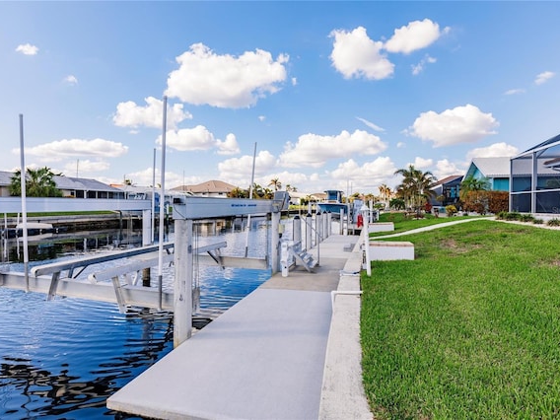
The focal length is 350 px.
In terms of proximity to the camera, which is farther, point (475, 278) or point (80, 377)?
point (475, 278)

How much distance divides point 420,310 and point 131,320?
706cm

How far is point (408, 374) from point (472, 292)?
3.62 metres

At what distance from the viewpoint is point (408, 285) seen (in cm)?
757

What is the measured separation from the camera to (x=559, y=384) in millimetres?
3436

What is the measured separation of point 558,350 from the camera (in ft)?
13.4

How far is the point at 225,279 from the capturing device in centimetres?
1334

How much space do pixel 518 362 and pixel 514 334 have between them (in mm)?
808

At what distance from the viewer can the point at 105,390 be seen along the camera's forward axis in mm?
5622

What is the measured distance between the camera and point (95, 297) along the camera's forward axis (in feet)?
23.4

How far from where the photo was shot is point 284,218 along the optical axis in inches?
2696

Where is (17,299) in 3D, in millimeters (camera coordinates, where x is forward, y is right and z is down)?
(10917, -8378, 2848)

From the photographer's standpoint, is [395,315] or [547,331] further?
[395,315]

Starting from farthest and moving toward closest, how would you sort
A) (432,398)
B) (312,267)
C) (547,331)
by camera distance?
(312,267), (547,331), (432,398)

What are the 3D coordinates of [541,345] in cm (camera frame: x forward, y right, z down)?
(424, 312, 162)

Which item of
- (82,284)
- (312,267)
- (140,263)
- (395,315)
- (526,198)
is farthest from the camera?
(526,198)

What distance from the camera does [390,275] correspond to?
341 inches

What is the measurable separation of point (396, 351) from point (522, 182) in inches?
791

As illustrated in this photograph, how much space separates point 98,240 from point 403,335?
2950cm

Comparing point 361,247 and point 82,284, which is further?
point 361,247

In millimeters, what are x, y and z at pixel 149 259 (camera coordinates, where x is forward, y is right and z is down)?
(9559, -3617, 1381)

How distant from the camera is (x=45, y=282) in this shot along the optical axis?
25.0ft

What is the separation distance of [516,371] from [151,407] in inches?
159
